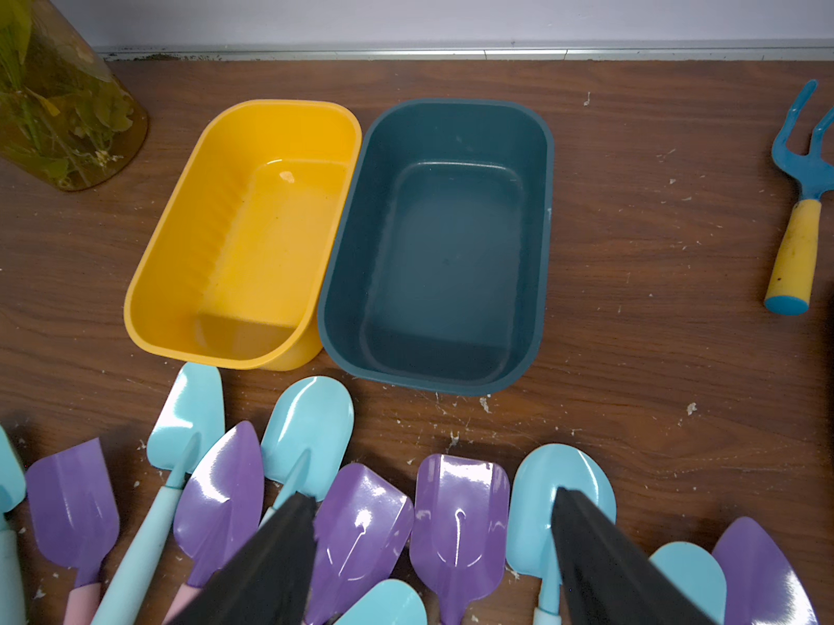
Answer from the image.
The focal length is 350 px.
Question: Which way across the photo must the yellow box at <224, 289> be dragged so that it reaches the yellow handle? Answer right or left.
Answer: right

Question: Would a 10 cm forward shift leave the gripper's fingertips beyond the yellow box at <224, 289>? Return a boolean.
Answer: false

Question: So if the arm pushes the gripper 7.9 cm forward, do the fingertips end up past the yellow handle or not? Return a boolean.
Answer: false

